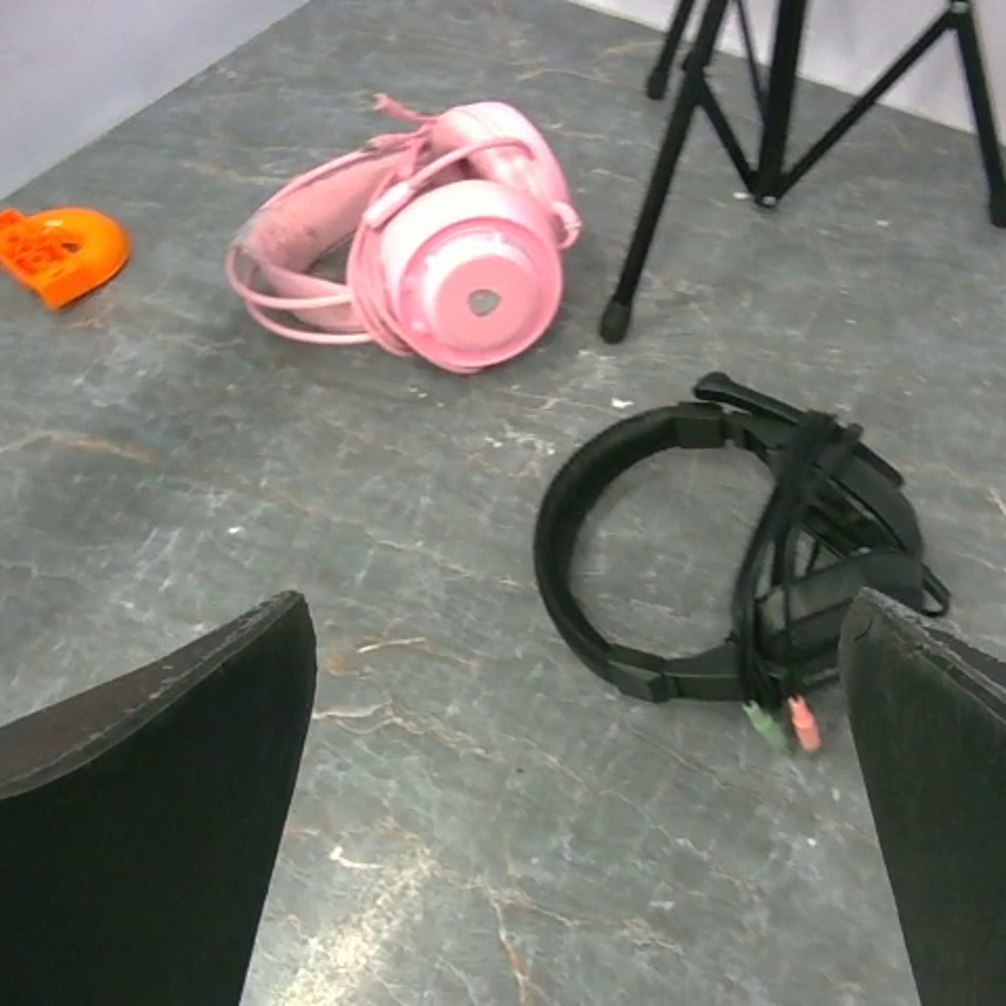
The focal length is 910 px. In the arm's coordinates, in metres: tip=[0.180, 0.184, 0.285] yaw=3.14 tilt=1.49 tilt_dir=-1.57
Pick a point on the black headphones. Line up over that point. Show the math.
Black headphones: at (841, 504)
Where the gripper would land: (625, 920)
Offset right in the image: about 0.102 m
Offset up in the image: about 0.157 m
Image right, in the arm's axes = (cos(yaw), sin(yaw)) = (cos(3.14), sin(3.14)) = (-1.000, 0.002)
Image up, in the arm's axes = (-sin(yaw), cos(yaw)) = (-0.002, -1.000)
Move = offset right * image right + offset up * image up = 0.102 * (-1.000, 0.002) + 0.157 * (-0.002, -1.000) = (-0.102, -0.157) m
Goal = tip + move = (0.180, 0.184) + (-0.102, -0.157) = (0.078, 0.027) m
Distance to move = sqrt((-0.102)^2 + (-0.157)^2) = 0.187 m
Lined up already (within 0.02 m)? 0.187 >= 0.02, so no
